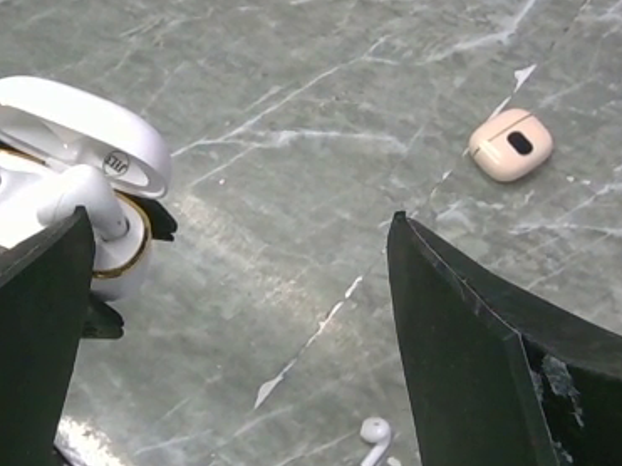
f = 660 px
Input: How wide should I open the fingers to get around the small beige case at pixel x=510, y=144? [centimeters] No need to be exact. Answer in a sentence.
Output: From the image, the width of the small beige case at pixel x=510, y=144 is estimated at 5 centimeters.
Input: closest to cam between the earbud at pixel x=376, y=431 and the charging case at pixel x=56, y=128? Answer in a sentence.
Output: Of the earbud at pixel x=376, y=431 and the charging case at pixel x=56, y=128, the lower depth value goes to the charging case.
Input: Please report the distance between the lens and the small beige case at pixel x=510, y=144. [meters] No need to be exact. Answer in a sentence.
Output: The distance between the lens and the small beige case at pixel x=510, y=144 is 0.45 meters.
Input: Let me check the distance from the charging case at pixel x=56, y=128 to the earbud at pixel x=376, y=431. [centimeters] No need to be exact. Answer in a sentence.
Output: As the crow flies, the charging case at pixel x=56, y=128 to the earbud at pixel x=376, y=431 is 31 centimeters.
